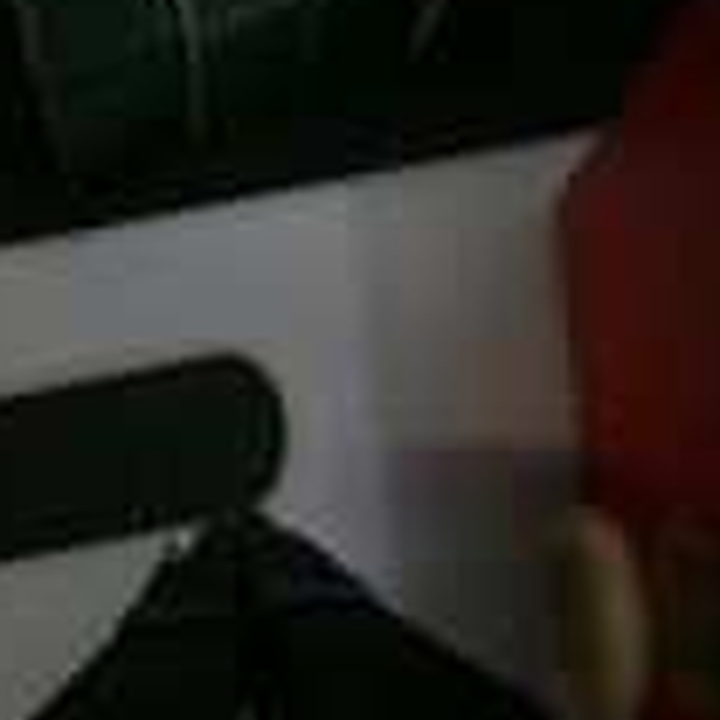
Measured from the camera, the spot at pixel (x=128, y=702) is 9.2 cm away.
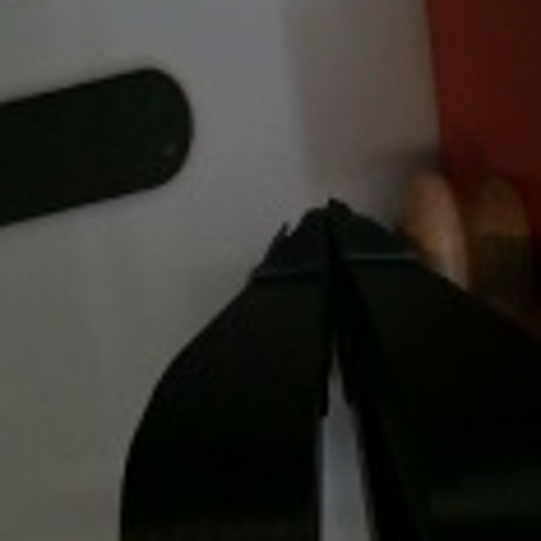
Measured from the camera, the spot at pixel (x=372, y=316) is 10.1 cm away.
